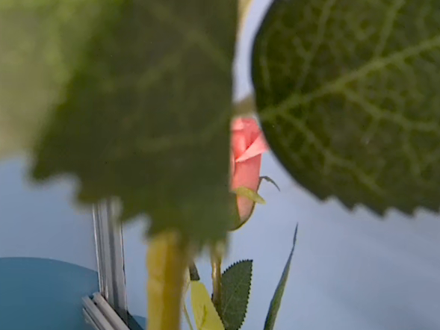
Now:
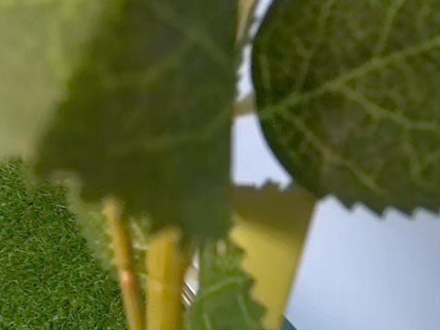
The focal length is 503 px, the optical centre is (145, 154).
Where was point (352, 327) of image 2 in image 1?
out of view
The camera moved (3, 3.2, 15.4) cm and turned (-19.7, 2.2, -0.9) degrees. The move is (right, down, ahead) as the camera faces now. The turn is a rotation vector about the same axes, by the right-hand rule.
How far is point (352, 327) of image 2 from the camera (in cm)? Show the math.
Match in image 1: out of view, so can't triangulate
Depth: about 34.4 cm
